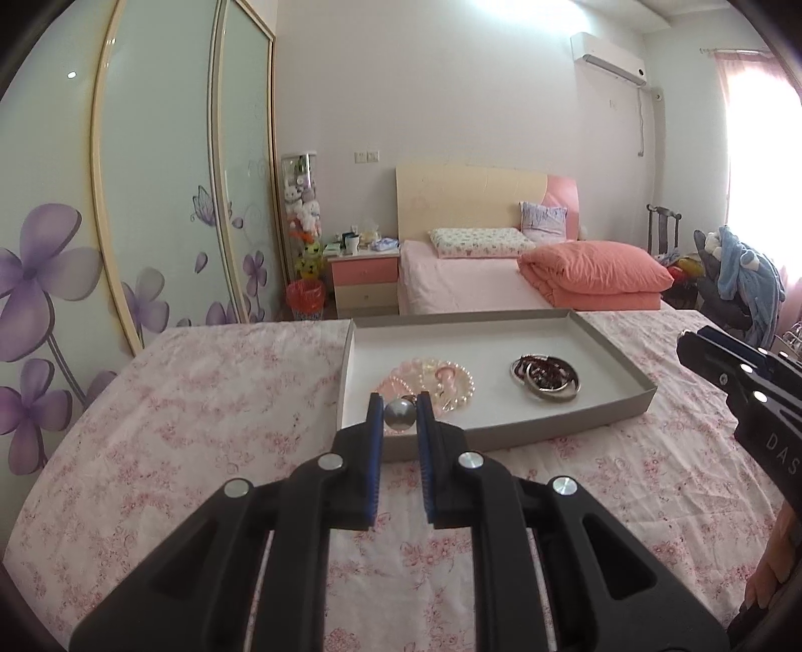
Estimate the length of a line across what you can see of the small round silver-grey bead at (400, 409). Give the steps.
True size ≈ 1.5 cm
Endpoints: (400, 396), (400, 430)
Size in the image = 430 − 396 = 34 px
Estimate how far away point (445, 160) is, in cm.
202.2
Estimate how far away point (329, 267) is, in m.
2.070
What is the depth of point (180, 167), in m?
0.895
